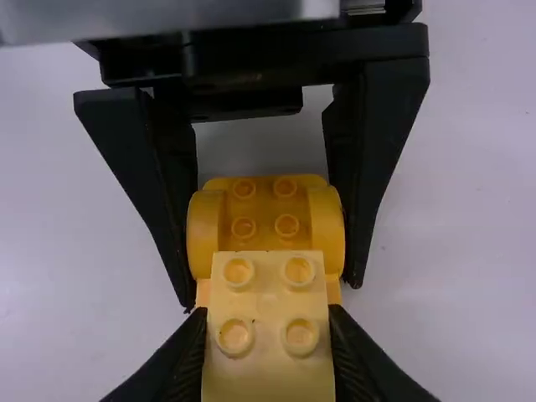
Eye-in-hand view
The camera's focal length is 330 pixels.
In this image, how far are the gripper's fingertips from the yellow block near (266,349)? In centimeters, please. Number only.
1.3
